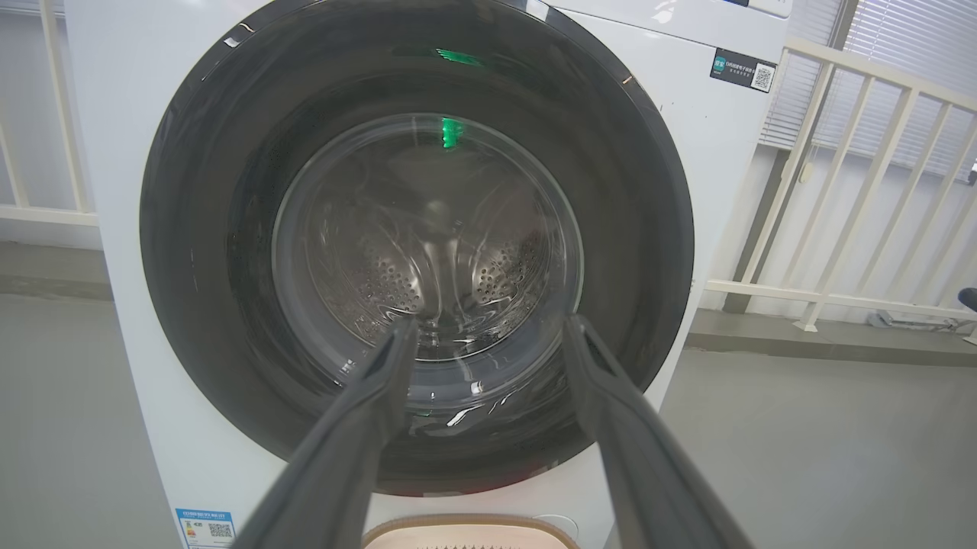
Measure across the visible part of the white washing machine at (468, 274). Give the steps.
Real size ~ 58.1 cm
Endpoints: (110, 274), (706, 274)
Size in the image = 706 - 110 = 596 px
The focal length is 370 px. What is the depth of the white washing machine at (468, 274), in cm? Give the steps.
Distance from the camera = focal length * real size / size in the image = 370 * 58.1 / 596 = 36.1 cm
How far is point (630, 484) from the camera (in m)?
0.06
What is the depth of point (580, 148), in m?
0.31
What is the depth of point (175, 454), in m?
0.39
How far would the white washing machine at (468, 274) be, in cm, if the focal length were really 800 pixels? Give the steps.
Distance from the camera = focal length * real size / size in the image = 800 * 58.1 / 596 = 78.0 cm
